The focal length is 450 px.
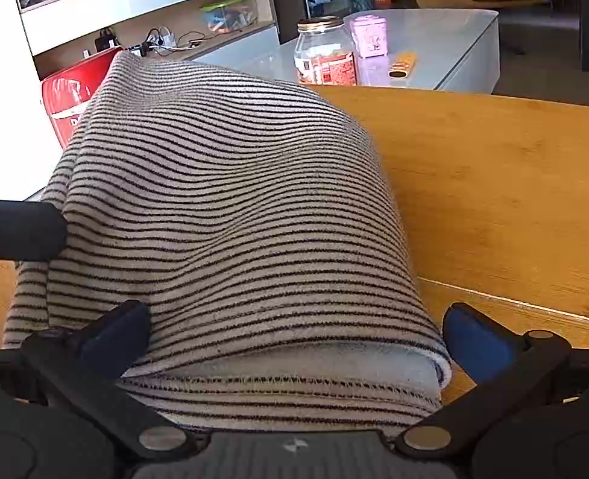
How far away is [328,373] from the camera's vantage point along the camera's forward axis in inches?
4.49

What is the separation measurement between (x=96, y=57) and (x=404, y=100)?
2.680 feet

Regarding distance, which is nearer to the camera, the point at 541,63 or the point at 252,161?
the point at 252,161

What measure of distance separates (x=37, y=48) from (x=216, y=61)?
1.081 m

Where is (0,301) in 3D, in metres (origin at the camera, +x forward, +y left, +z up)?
(0.255, 0.197, -0.046)

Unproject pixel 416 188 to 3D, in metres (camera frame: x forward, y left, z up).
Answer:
(0.279, -0.078, 0.032)

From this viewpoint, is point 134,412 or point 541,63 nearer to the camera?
point 134,412

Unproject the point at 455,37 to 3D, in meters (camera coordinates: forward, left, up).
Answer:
(1.061, -0.434, 0.534)

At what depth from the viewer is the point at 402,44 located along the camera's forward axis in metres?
1.052

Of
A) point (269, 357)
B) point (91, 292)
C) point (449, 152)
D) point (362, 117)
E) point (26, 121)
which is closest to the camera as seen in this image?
point (269, 357)

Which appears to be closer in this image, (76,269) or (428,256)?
(76,269)

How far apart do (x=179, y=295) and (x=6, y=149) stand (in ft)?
6.416

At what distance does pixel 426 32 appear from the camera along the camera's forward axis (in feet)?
3.775

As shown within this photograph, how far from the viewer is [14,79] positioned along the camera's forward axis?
1.534 metres

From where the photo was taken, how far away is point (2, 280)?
27.7 centimetres

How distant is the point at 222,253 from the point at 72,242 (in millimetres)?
55

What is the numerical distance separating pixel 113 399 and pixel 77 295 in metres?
0.082

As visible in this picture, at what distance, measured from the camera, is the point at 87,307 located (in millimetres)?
137

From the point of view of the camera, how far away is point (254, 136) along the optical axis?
184 mm

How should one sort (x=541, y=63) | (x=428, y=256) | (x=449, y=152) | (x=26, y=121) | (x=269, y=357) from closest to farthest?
(x=269, y=357) → (x=428, y=256) → (x=449, y=152) → (x=26, y=121) → (x=541, y=63)

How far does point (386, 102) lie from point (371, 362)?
345 mm

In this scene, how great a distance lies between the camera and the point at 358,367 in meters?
0.115

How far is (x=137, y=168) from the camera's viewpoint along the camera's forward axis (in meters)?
0.167
